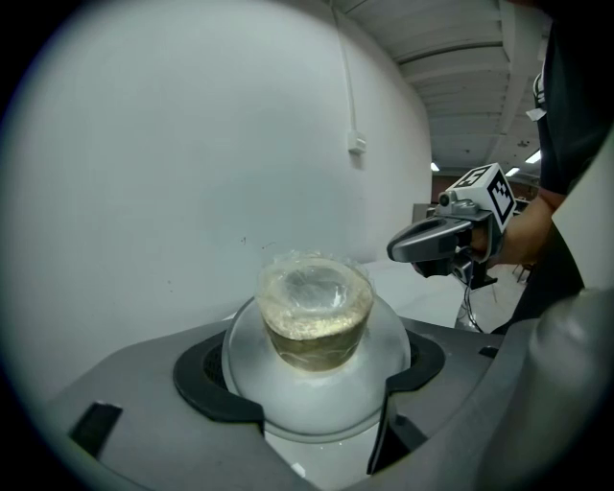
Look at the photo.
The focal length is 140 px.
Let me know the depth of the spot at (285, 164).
Its depth is about 43 centimeters.
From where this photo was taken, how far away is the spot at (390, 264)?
69 centimeters or so.
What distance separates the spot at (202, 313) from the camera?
Estimated at 37 centimeters.
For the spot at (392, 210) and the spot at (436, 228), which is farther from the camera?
The spot at (392, 210) is the more distant one.
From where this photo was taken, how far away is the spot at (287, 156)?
It's 43 centimeters away.
